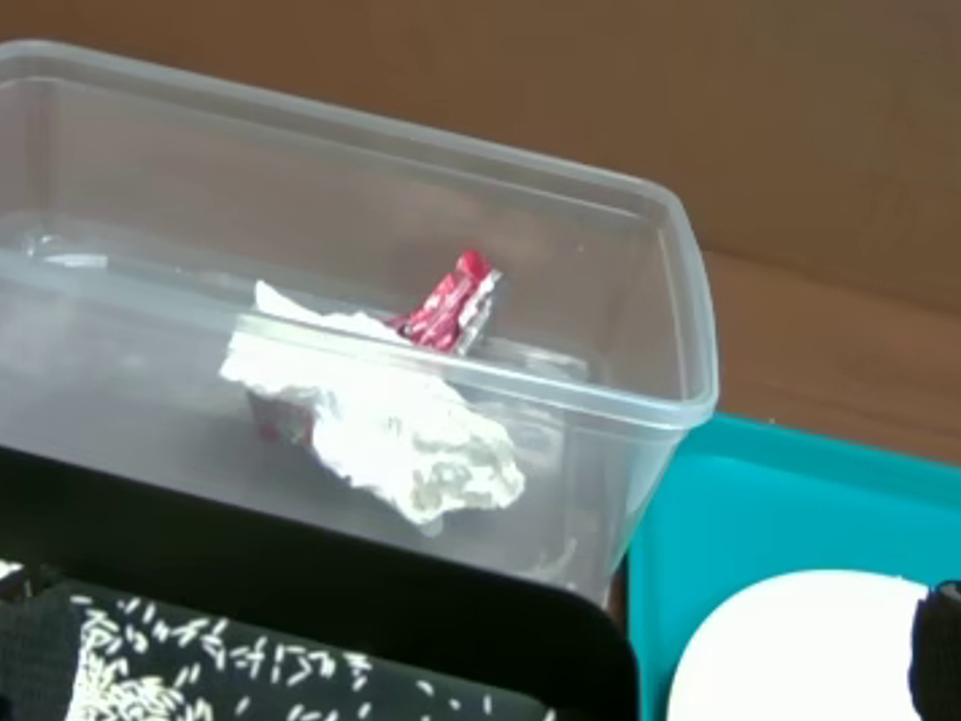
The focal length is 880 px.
how far left or right do the fingers have to go to be in line with the teal tray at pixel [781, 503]
Tell me briefly.

Best guess: 126 mm to the right.

Along the gripper's pointing direction, would the teal tray lie beyond a 550 mm advance?

no

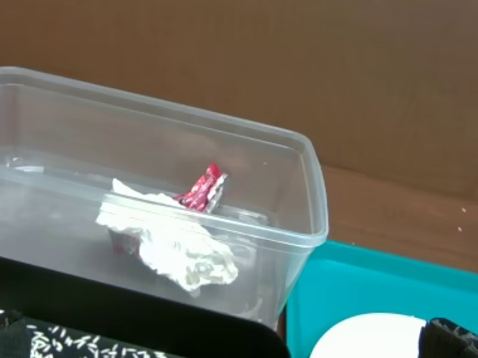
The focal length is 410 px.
how far left or right do the fingers have to go to be in line with the teal tray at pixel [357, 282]
Tell me briefly.

Best guess: 126 mm to the right.

Along the gripper's pointing direction, would the teal tray lie beyond a 200 mm advance?

yes

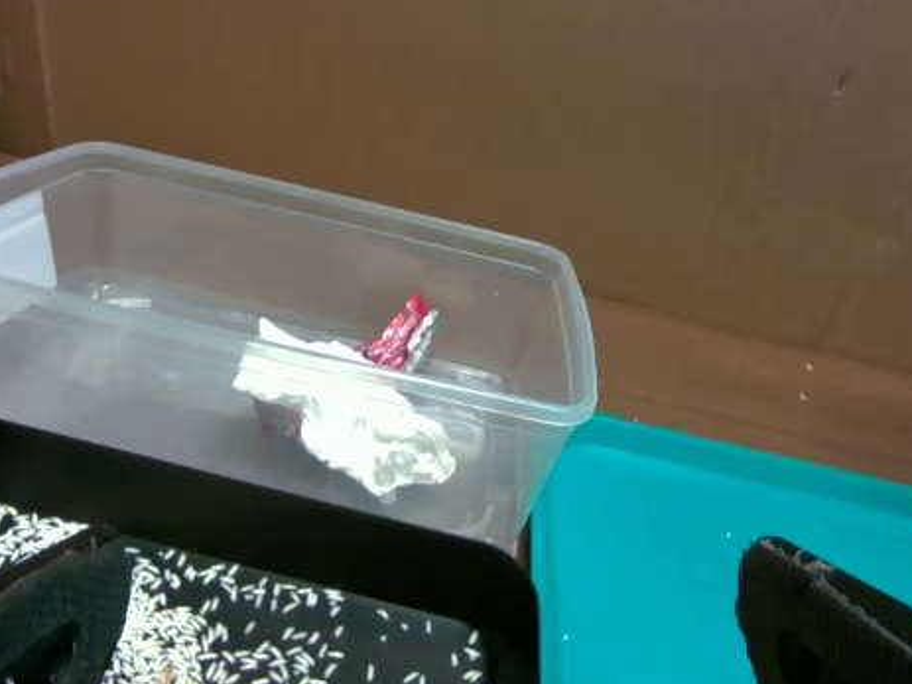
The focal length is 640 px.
how far left or right do the fingers have to go to be in line with the teal tray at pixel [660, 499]
Tell me briefly.

Best guess: 133 mm to the right.

Along the gripper's pointing direction, would the teal tray lie beyond a 100 mm advance?

yes

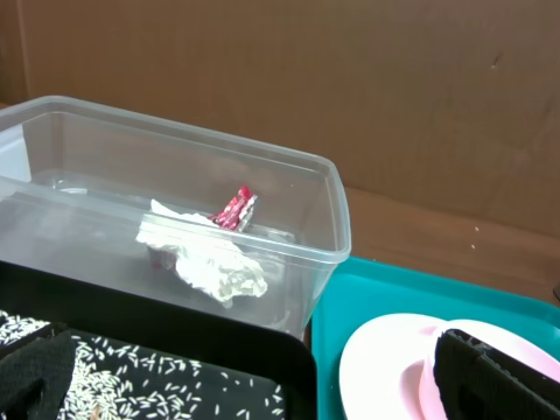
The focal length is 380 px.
how far left or right do the fingers have to go to be in line with the teal tray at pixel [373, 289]
Tell me briefly.

Best guess: 123 mm to the right.

Along the gripper's pointing direction, would the teal tray lie beyond a 410 mm advance?

no

